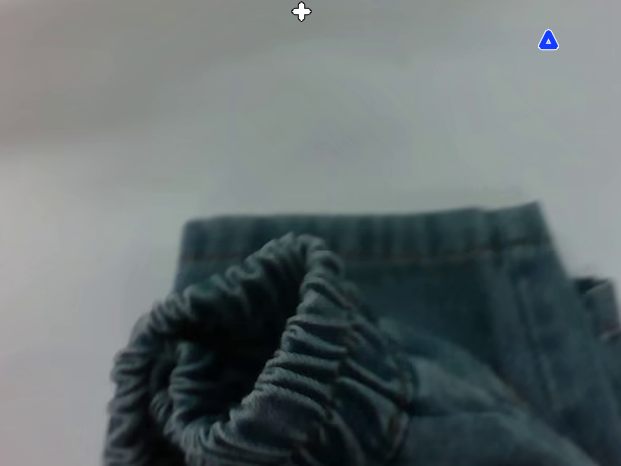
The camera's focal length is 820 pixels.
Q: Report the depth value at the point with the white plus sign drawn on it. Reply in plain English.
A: 14in, roughly.
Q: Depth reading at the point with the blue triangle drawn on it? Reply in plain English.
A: 14in or so.
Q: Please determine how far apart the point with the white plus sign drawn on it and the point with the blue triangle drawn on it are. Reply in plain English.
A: Just about 4in.
